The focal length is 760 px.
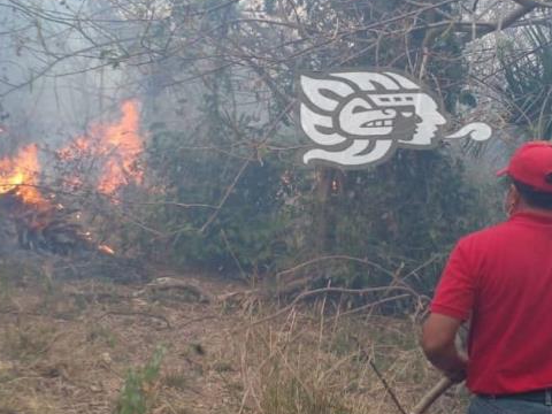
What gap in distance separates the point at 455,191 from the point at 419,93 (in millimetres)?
1401

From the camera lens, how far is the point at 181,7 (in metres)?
7.88

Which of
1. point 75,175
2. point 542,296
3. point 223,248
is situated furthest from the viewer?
point 75,175

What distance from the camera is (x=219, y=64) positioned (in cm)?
818

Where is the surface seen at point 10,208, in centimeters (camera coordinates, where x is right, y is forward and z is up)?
(-320, 924, -2)

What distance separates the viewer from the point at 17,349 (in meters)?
5.58

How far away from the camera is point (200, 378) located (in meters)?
5.36

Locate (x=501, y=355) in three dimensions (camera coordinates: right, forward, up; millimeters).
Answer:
(714, 2408, -470)

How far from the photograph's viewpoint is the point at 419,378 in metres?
5.40

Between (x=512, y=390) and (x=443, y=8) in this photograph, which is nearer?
(x=512, y=390)

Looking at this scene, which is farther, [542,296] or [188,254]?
[188,254]

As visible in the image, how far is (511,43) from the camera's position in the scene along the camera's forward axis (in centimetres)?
669

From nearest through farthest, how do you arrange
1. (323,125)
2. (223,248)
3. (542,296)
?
(542,296) → (323,125) → (223,248)

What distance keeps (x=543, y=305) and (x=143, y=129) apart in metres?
11.9

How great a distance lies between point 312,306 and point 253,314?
45.6 inches

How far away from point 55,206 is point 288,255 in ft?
10.1

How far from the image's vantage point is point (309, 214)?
787cm

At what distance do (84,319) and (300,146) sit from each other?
250 cm

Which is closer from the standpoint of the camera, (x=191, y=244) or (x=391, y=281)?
(x=391, y=281)

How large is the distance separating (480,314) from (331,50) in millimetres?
5413

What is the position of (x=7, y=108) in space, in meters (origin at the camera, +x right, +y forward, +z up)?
(-5.89, 16.68, 2.16)

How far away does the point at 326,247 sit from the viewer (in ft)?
24.9

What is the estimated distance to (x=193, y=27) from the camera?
7952 millimetres
